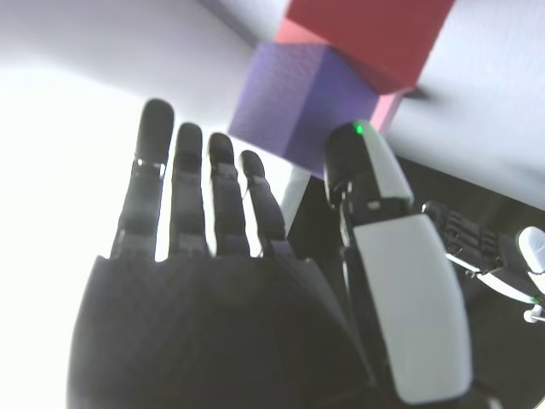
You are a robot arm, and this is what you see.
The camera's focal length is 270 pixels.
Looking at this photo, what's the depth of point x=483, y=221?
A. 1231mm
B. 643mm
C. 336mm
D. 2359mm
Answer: B
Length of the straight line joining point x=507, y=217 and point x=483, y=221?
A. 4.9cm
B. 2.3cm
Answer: A
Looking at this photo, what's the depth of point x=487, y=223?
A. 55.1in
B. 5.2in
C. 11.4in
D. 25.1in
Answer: D
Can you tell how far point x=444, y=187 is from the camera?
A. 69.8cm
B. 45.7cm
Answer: A
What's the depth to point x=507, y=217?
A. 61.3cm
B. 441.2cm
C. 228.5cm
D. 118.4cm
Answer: A
